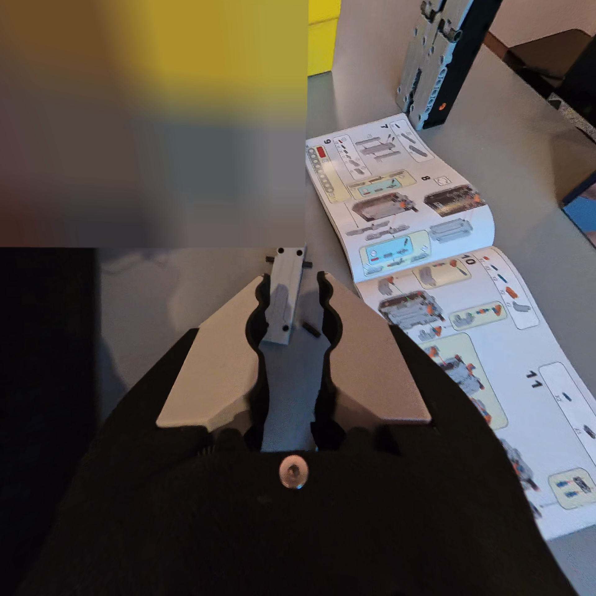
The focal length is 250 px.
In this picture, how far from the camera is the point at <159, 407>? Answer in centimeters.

About 6.6 cm from the camera.

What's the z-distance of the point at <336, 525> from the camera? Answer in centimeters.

4.3 cm from the camera.

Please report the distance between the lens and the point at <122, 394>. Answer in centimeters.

It's roughly 19.5 cm from the lens.

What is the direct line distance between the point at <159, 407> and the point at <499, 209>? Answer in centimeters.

Looks like 29.6 cm.

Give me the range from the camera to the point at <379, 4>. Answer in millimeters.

Maybe 366 mm.

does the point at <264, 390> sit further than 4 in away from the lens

no

